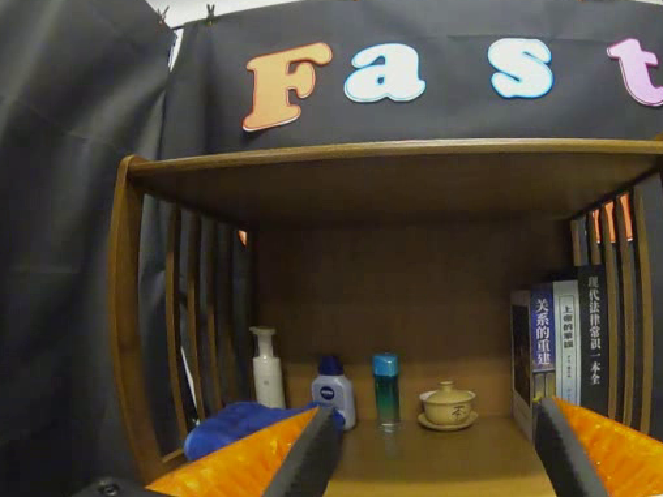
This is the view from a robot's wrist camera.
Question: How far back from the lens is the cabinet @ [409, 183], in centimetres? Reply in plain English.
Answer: Relative to the camera, the cabinet @ [409, 183] sits at a depth of 45.3 cm.

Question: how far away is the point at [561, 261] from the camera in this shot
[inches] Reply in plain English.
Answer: The camera sees the point at [561, 261] at a depth of 25.2 in.

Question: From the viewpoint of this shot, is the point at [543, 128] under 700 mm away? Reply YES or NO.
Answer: NO

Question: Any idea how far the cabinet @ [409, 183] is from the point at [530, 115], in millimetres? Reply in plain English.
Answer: The segment joining the cabinet @ [409, 183] and the point at [530, 115] has a length of 855 mm.

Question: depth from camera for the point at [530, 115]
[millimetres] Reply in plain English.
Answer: The point at [530, 115] has a depth from the camera of 1070 mm.

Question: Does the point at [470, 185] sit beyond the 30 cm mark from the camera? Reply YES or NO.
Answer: YES

